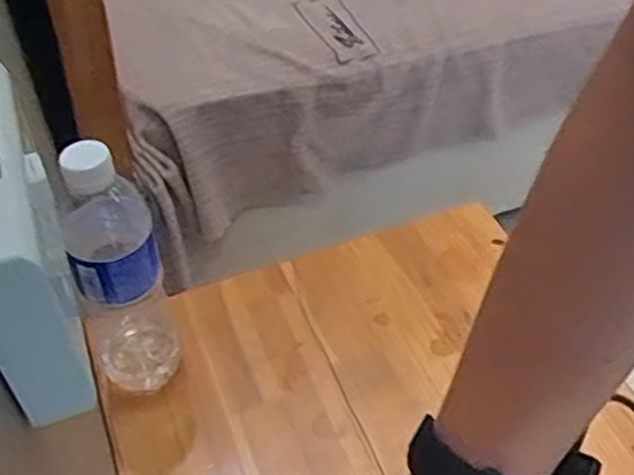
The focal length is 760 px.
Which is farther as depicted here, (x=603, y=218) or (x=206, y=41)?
(x=206, y=41)

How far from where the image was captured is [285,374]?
2.084 ft

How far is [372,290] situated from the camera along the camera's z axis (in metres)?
0.697

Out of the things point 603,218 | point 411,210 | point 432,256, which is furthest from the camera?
point 411,210

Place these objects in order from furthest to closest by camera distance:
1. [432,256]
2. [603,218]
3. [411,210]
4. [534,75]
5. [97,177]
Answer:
[411,210] → [534,75] → [432,256] → [97,177] → [603,218]

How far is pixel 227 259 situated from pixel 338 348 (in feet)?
2.056

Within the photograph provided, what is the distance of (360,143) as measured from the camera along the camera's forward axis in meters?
1.173

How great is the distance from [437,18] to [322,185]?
1.016ft

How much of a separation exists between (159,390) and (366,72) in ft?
2.131

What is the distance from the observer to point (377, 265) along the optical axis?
0.716m

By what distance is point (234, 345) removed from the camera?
25.59 inches

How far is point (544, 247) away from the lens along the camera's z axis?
1.080ft

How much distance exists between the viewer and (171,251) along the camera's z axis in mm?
1177

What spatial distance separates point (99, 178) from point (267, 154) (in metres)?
0.658

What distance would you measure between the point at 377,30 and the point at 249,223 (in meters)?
0.359

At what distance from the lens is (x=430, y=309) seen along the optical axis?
26.82 inches

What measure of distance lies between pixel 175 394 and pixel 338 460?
0.144m

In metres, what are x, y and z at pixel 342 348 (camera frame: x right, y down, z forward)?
(0.022, 0.096, 0.655)

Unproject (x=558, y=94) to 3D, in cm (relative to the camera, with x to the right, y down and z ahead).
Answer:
(40.3, -23.8, 128.6)

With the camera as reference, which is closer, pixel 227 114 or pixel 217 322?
pixel 217 322

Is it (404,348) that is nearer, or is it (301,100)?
(404,348)

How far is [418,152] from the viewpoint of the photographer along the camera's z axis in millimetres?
1263

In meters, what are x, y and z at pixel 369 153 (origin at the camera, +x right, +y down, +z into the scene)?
(0.082, -0.134, 1.208)
